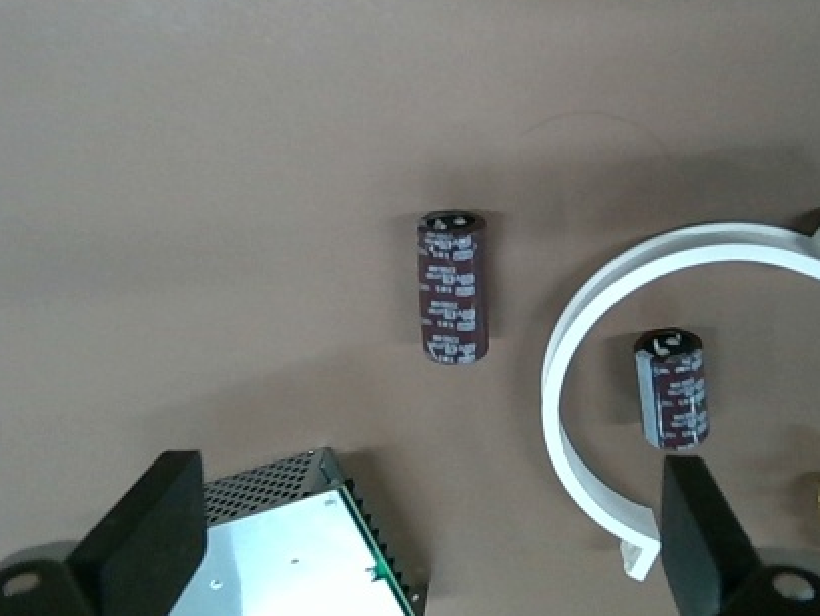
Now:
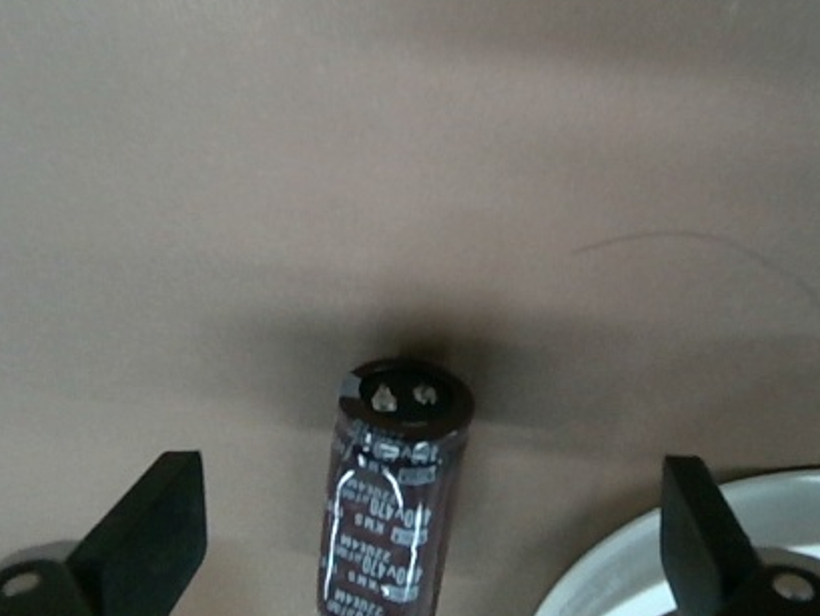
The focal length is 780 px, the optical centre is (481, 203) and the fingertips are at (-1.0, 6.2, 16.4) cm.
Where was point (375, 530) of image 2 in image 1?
[447, 292]
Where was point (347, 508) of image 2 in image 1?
[431, 284]
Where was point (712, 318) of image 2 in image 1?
[602, 156]
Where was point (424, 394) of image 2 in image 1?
[459, 221]
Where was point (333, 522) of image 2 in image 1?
[425, 295]
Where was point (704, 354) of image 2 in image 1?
[601, 176]
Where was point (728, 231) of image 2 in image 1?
[605, 108]
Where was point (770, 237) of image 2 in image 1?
[627, 108]
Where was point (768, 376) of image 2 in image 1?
[636, 182]
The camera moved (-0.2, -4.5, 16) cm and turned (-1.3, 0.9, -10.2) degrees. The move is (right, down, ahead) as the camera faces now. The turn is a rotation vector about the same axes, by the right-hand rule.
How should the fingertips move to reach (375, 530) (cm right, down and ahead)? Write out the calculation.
Match in image 1: (447, 292)
Lens distortion: small
With the camera's turn undone = (447, 292) rotated by (1.3, -0.9, 10.2) degrees = (421, 266)
Disparity in y = 266 - 530 = -264 px
Pixels from centre = 266 - 203 = 63 px
Depth = (focal length × move down - pixels from centre × move ahead) / disparity = (780 × (-4.5) - 63 × 16) / (-264) = (-3510 - 1008) / (-264) = -4518 / (-264) = 17.1 cm
Right of the camera = (x - centre x) × depth / focal length = (375 - 481) × 17.1 / 780 = -2.3 cm
Down from the camera = (y - centre y) × depth / focal length = (530 - 203) × 17.1 / 780 = 7.2 cm
Offset = (right, down, depth) - fingertips = (-2.3, 7.2, 17.1) - (-1.0, 6.2, 16.4) = (-1.3, 1.0, 0.7) cm
Is that point where the fingertips would close? maybe
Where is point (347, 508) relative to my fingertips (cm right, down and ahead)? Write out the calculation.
Match in image 1: (431, 284)
Lens distortion: small
With the camera's turn undone = (431, 284) rotated by (1.3, -0.9, 10.2) degrees = (407, 255)
Disparity in y = 255 - 508 = -253 px
Pixels from centre = 255 - 203 = 52 px
Depth = (focal length × move down - pixels from centre × move ahead) / disparity = (780 × (-4.5) - 52 × 16) / (-253) = (-3510 - 832) / (-253) = -4342 / (-253) = 17.2 cm
Right of the camera = (x - centre x) × depth / focal length = (347 - 481) × 17.2 / 780 = -3.0 cm
Down from the camera = (y - centre y) × depth / focal length = (508 - 203) × 17.2 / 780 = 6.7 cm
Offset = (right, down, depth) - fingertips = (-3.0, 6.7, 17.2) - (-1.0, 6.2, 16.4) = (-2.0, 0.5, 0.8) cm
Is that point where the fingertips would close? maybe
